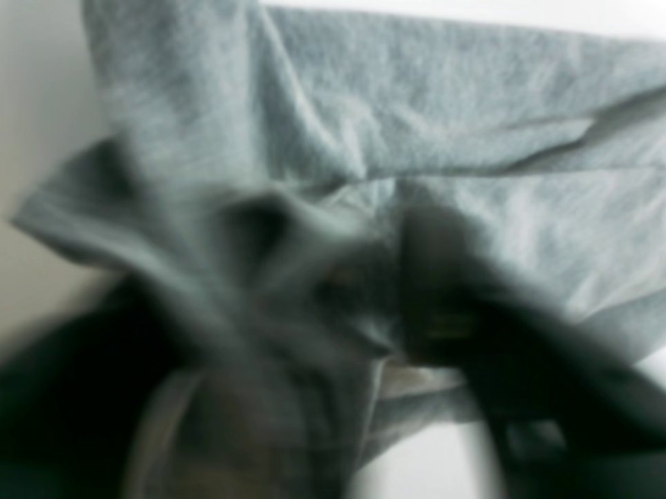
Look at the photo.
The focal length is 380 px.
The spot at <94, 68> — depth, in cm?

9 centimeters.

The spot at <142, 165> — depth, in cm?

10 centimeters.

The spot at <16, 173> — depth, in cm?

10 centimeters.

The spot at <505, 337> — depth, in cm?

8 centimeters.

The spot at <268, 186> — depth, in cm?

11 centimeters.

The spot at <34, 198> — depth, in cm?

9 centimeters.

